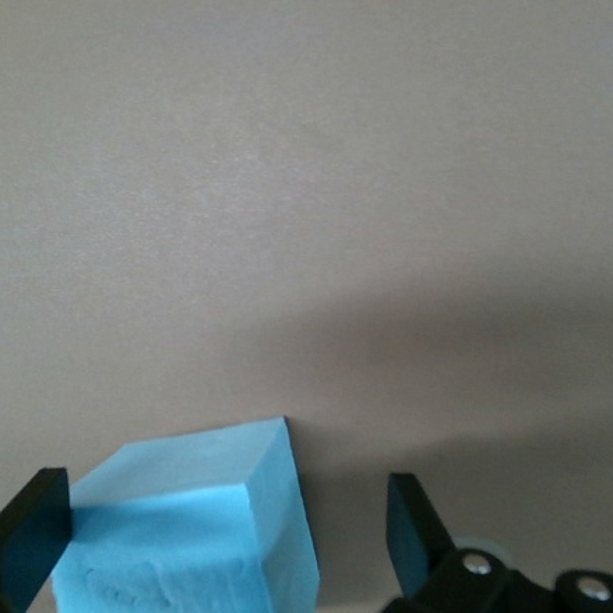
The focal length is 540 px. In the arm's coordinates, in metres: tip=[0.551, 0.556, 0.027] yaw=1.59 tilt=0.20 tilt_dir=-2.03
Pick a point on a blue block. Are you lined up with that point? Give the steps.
Blue block: at (190, 522)
Spot straight below the gripper: (234, 483)
Gap right in the image ≈ -0.004 m
Gap up in the image ≈ 0.002 m
Image right, in the arm's axes = (cos(yaw), sin(yaw)) = (cos(1.59), sin(1.59)) = (-0.019, 1.000)
Image up, in the arm's axes = (-sin(yaw), cos(yaw)) = (-1.000, -0.019)
Move = gap right × image right + gap up × image up = -0.004 × (-0.019, 1.000) + 0.002 × (-1.000, -0.019) = (-0.002, -0.004) m
New position = tip + move = (0.551, 0.556) + (-0.002, -0.004) = (0.549, 0.552) m
Length of the move = √((-0.002)² + (-0.004)²) = 0.004 m
Lined up (within 0.02 m)? 0.004 < 0.02, so yes
